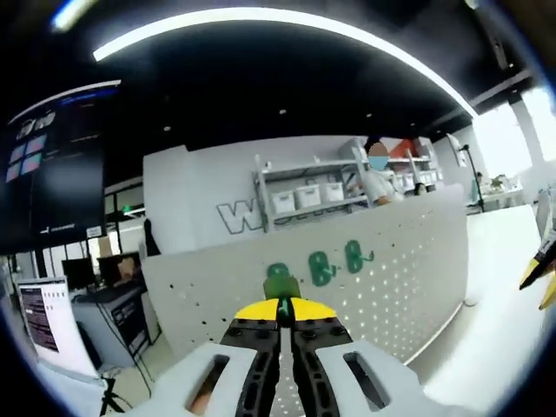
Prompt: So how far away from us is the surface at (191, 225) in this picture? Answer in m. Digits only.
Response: 2.36

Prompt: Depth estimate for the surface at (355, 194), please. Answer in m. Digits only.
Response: 2.80

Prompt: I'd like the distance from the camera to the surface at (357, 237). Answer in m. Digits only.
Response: 0.23

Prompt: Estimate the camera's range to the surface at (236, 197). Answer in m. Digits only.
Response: 2.68

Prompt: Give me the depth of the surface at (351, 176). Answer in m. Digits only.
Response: 3.00

